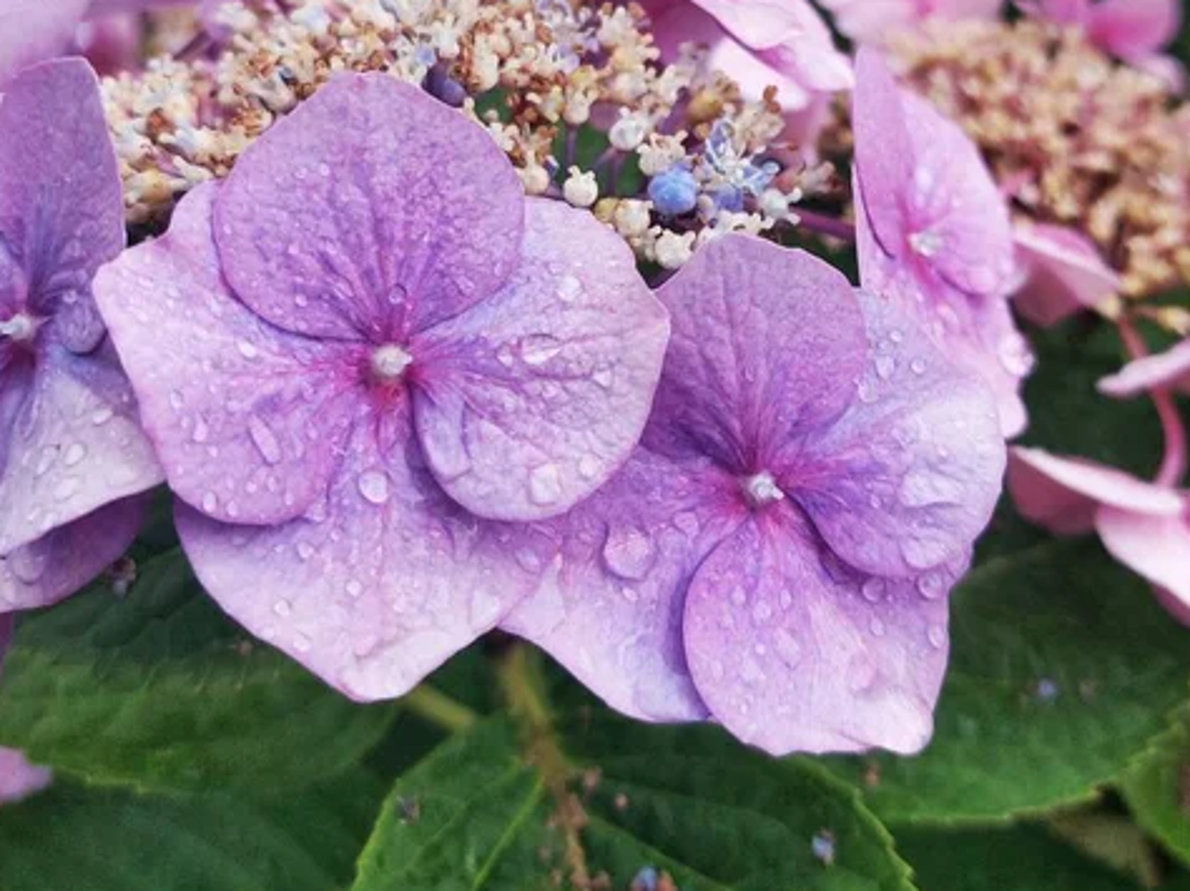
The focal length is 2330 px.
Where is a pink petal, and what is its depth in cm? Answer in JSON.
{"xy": [370, 570], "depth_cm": 18.3}
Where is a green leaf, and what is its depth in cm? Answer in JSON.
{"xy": [1063, 623], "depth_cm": 25.6}
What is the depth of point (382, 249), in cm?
18.6
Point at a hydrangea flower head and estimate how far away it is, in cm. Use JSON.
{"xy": [380, 377], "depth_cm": 18.7}
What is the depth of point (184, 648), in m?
0.220
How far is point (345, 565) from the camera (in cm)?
18.3
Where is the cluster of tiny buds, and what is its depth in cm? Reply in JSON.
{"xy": [480, 69], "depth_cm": 19.5}
